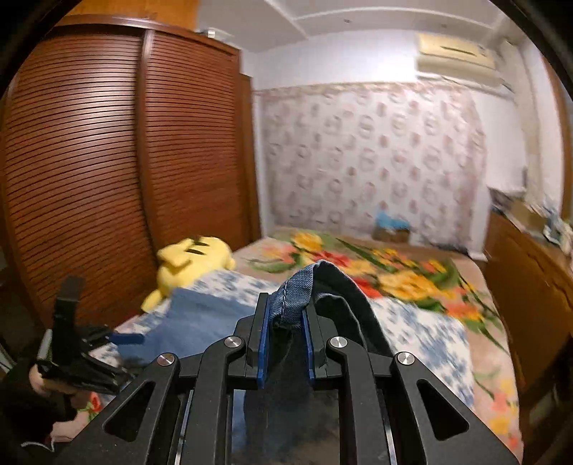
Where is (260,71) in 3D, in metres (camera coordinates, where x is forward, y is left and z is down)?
(1.987, 0.275, -1.965)

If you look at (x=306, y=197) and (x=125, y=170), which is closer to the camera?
(x=125, y=170)

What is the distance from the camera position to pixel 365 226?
2.07 m

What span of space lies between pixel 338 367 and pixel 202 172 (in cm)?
128.8

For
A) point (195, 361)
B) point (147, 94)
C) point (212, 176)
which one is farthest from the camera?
point (212, 176)

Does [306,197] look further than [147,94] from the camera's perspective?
Yes

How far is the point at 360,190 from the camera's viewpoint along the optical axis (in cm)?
198.4

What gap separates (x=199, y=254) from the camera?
0.85 meters

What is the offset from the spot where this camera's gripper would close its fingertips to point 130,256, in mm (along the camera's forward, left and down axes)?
(747, 731, 25)

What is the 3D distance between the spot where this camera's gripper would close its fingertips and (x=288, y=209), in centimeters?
230.5

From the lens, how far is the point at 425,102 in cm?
139.7

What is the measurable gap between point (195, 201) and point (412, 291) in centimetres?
127.4

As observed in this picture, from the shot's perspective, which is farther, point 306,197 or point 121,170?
point 306,197

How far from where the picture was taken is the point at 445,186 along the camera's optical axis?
5.182ft

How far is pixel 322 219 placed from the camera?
88.71 inches

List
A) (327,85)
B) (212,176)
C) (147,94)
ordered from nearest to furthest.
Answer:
(147,94), (212,176), (327,85)

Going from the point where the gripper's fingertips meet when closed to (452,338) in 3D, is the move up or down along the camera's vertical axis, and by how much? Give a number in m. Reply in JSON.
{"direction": "down", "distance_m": 0.138}

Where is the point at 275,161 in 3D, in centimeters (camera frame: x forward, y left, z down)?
(227.2, 9.3, -87.2)

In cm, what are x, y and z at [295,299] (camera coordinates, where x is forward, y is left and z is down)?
(10.7, -0.5, 2.7)

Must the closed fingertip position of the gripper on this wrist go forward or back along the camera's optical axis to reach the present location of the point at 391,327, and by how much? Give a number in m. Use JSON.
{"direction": "forward", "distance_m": 0.229}

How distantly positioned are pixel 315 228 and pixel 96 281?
200.7 cm

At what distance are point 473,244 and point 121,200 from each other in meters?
2.65

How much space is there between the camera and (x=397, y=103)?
153.0 cm

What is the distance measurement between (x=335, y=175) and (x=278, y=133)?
0.76 metres

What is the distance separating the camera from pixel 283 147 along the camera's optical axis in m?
2.18

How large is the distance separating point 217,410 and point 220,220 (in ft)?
4.57

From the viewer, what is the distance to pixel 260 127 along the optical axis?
2215mm
